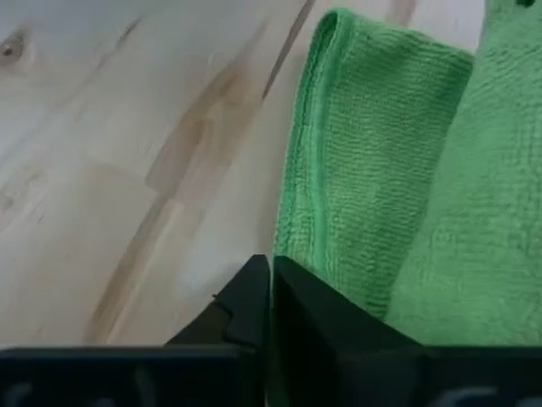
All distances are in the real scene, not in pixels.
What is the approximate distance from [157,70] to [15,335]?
0.094m

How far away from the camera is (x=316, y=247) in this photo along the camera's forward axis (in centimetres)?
11.2

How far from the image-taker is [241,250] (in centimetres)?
11.7

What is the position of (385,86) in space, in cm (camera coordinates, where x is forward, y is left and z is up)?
(13.8, -4.1, 4.3)

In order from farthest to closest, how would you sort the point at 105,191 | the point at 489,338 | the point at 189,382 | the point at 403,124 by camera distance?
1. the point at 403,124
2. the point at 105,191
3. the point at 489,338
4. the point at 189,382

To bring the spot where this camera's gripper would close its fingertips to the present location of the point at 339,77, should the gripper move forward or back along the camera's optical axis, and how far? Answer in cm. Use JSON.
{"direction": "forward", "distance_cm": 2.3}

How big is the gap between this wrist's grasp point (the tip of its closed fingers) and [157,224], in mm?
38

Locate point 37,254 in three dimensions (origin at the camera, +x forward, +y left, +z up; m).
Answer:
(0.097, 0.066, -0.015)

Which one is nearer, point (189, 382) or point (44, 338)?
point (189, 382)

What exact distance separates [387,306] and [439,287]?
0.019 meters

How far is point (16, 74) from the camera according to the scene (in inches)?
4.38

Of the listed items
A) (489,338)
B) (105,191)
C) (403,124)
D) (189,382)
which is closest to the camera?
(189,382)

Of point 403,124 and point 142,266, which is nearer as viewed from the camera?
point 142,266

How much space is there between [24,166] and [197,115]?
0.057 m

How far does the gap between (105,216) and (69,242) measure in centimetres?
1.3

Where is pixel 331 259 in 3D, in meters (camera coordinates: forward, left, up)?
(0.114, -0.018, -0.017)

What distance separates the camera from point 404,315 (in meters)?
0.102

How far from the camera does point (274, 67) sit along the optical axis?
0.143 m

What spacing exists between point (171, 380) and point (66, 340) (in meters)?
0.077

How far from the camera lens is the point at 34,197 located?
102mm

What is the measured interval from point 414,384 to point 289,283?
49mm

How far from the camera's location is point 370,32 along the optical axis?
133mm

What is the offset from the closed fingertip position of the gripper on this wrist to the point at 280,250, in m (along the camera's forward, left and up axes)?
(0.003, -0.003, 0.006)

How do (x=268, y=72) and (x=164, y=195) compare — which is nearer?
(x=164, y=195)

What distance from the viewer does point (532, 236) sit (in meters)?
0.088

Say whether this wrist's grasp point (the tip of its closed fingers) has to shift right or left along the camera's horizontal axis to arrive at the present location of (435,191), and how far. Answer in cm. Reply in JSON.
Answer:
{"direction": "right", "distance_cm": 4.9}

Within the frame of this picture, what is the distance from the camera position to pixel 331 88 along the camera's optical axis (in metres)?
0.132
